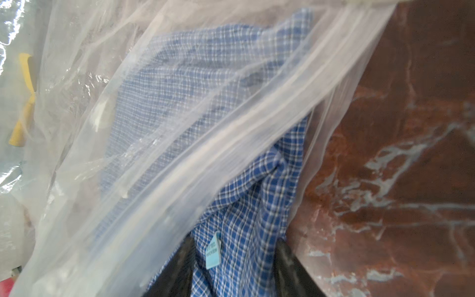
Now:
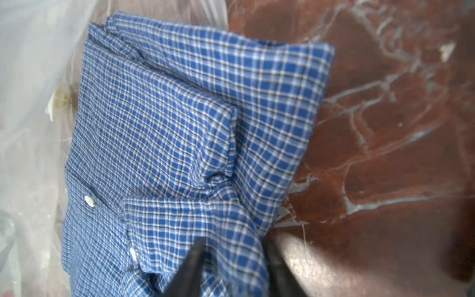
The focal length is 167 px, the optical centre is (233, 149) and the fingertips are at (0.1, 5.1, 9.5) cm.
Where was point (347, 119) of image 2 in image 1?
[447, 231]
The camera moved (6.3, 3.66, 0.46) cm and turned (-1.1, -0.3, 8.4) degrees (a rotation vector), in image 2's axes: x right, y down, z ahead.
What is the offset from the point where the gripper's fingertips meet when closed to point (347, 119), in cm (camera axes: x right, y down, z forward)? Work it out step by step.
In image 1: (447, 231)
Lens distortion: small
Without the rotation = (447, 231) rotated by (1.1, 0.3, -8.4) degrees = (457, 196)
Disparity in x = 457 - 347 = 110 px
Pixels from centre = 457 - 233 = 224 px
Depth = (focal length × move right - pixels from centre × move ahead) / disparity = (167 × 6.3 - 224 × 0.46) / 110 = (1052.1 - 103.04) / 110 = 949.06 / 110 = 8.6 cm
Right of the camera = (x - centre x) × depth / focal length = (347 - 233) × 8.6 / 167 = 5.9 cm
Down from the camera = (y - centre y) × depth / focal length = (119 - 149) × 8.6 / 167 = -1.5 cm
From the fingertips = (right, down, depth) - fingertips = (5.9, -1.5, 8.6) - (0.1, 5.1, 9.5) = (5.8, -6.6, -0.9) cm
Is that point where the fingertips would close? no
